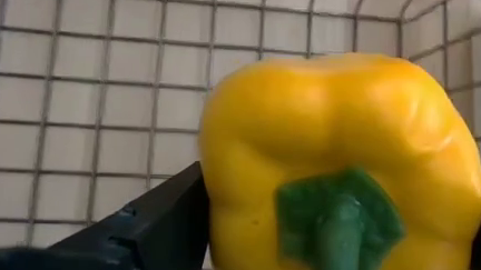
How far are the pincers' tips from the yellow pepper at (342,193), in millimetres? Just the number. 28
